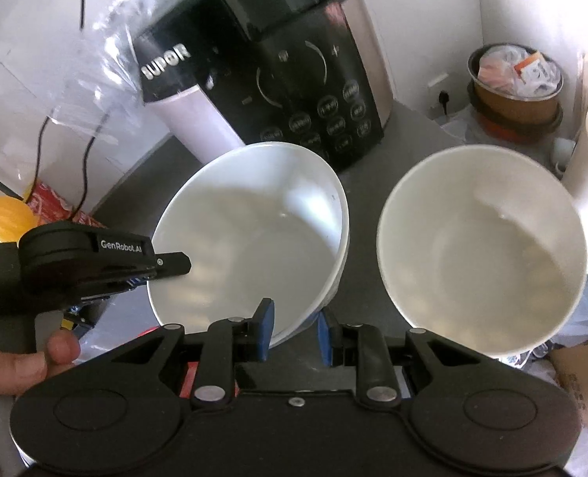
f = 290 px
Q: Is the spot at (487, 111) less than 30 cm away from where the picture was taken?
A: nope
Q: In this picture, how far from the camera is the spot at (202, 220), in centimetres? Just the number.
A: 21.8
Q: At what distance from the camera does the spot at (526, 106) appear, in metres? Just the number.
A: 0.402
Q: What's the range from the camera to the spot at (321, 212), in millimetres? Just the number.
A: 198
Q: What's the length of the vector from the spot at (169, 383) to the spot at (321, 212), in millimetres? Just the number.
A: 153
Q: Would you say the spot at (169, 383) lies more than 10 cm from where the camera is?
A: nope
